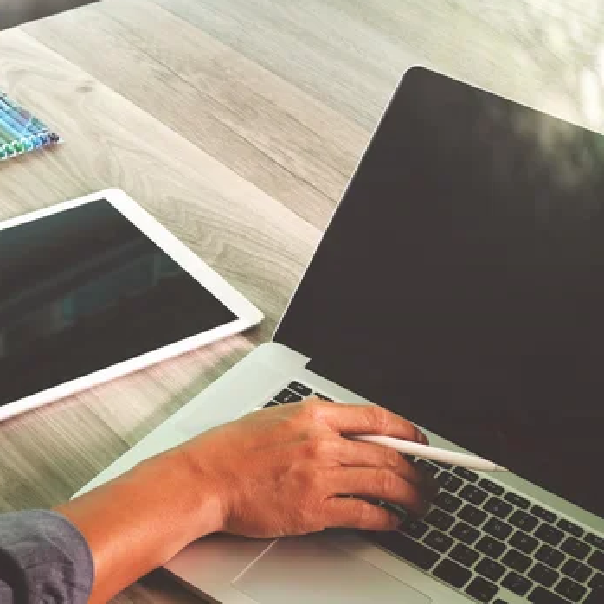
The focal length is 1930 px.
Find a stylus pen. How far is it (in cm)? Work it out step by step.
Location: (433, 454)
Edge pixels: (348, 436), (507, 471)
Span in pixels = sqrt((507 - 348)**2 + (471 - 436)**2) = 163 px
Physical span ~ 10.4 cm
Depth = focal length * physical span / span in pixels = 1930 * 10.4 / 163 = 123.1 cm
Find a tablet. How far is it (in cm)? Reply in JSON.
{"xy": [44, 315], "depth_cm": 141.2}
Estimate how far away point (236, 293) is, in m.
1.438
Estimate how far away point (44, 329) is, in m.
1.398
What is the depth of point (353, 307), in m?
1.357
